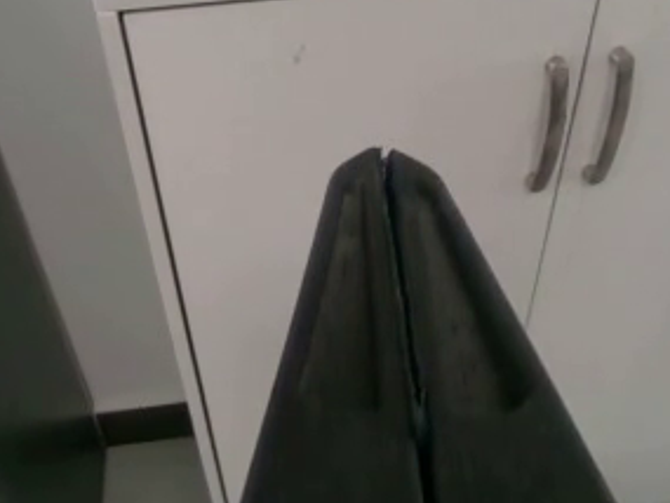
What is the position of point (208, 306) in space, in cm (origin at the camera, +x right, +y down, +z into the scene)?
(-9.4, 4.0, 56.7)

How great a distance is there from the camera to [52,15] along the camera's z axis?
27.09 inches

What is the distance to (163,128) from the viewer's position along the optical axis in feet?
1.511

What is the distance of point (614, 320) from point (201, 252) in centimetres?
40.2

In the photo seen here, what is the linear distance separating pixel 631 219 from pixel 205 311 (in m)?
0.345

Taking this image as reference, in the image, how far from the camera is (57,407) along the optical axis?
2.856 feet

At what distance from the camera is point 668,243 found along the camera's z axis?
2.145 feet

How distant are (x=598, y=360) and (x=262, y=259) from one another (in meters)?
0.390

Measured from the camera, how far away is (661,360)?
0.783 m

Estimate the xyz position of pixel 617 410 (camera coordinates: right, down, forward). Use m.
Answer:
(0.300, 0.168, 0.836)

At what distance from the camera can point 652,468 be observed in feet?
3.115

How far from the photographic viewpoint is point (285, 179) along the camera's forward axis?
1.644 feet

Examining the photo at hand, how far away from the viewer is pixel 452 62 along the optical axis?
0.466 metres

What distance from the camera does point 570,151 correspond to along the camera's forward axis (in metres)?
0.555

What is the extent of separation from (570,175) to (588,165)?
15 millimetres

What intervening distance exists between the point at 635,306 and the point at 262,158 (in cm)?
40.5

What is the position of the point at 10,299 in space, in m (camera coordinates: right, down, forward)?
(-0.315, 0.046, 0.744)

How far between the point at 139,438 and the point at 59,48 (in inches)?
23.47
